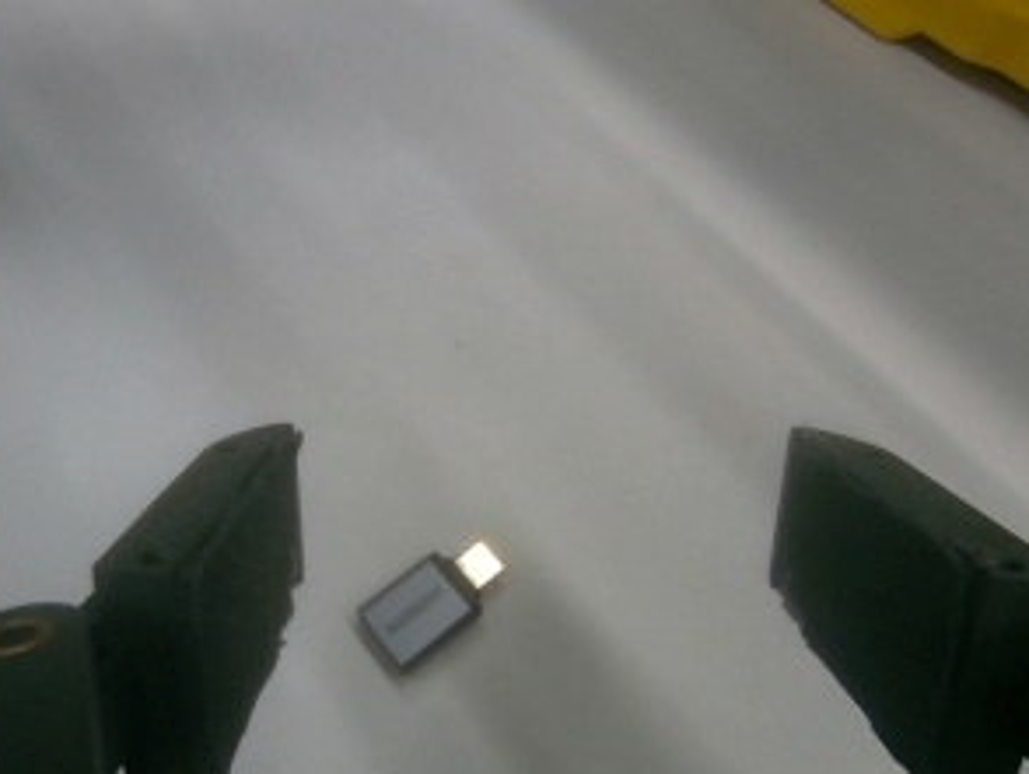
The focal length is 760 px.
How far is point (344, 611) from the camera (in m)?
0.143
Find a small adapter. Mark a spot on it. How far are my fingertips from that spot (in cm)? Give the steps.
Where the fingertips would meet: at (528, 464), depth ≈ 11.2 cm
Small adapter: at (421, 611), depth ≈ 13.9 cm
Forward = object depth - fingertip depth = 13.9 - 11.2 = 2.7 cm
Right of the fingertips ≈ -1.7 cm
Down from the fingertips ≈ 2.8 cm
Straight-line distance = √(forward² + right² + down²) = √(2.7² + (-1.7)² + 2.8²) = 4.2 cm
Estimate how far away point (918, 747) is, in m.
0.072
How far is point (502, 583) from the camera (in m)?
0.147
